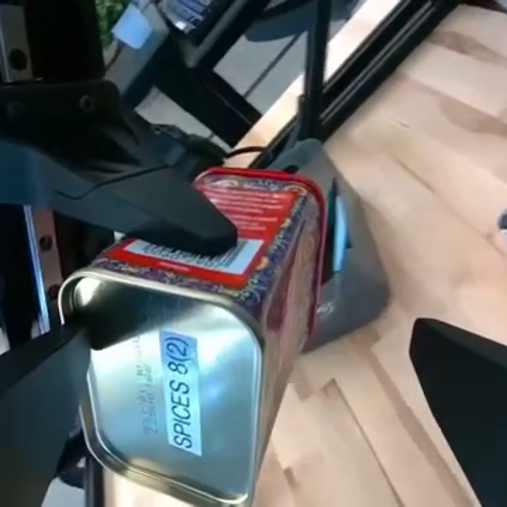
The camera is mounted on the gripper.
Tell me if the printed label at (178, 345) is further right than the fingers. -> Nope.
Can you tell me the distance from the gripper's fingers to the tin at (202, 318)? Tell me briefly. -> Right now, the tin at (202, 318) is 20mm from the gripper tips.
